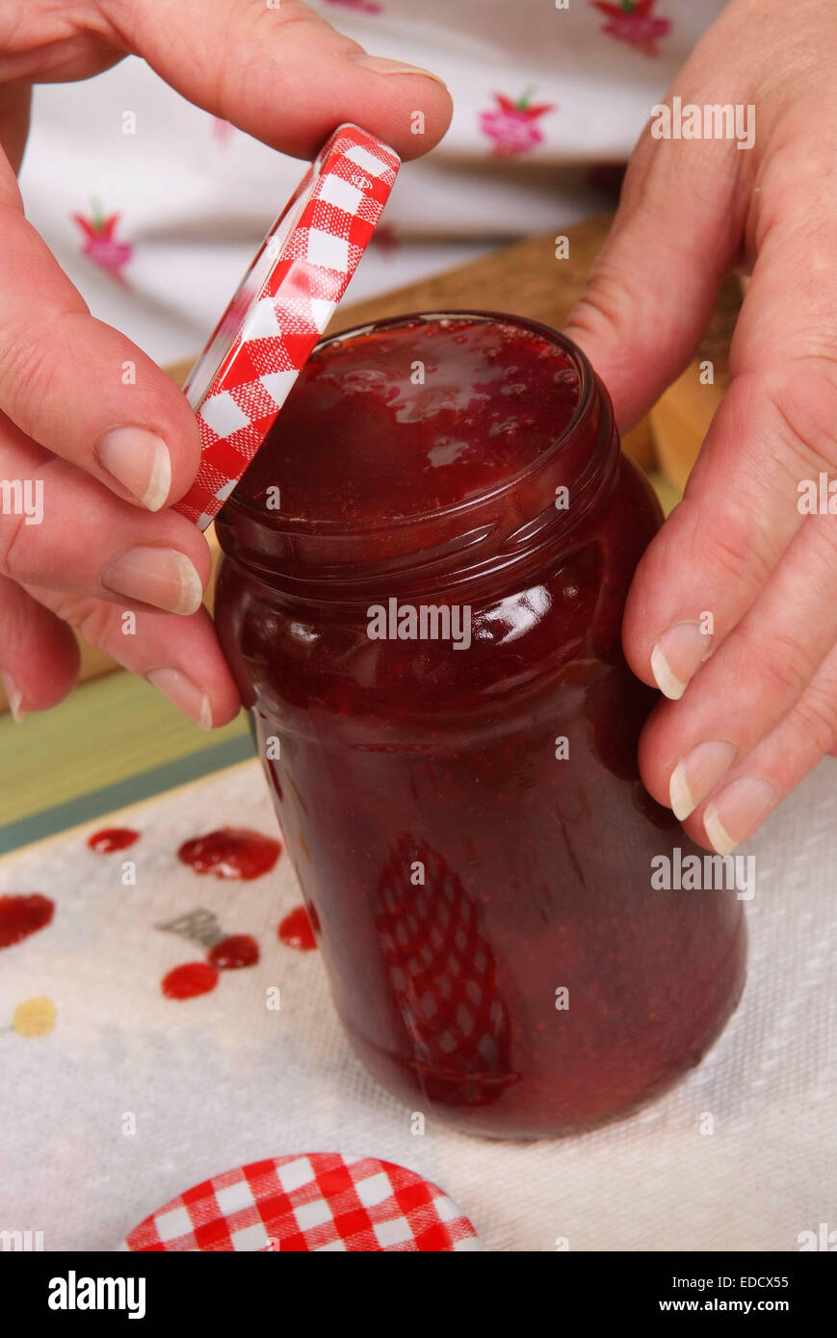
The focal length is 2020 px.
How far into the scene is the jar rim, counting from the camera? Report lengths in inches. The jar rim sits about 12.4 inches away.
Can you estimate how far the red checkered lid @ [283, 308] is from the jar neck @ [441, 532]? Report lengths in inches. The distance is about 1.7 inches.
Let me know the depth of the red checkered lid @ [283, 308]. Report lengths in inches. That's 12.2 inches.
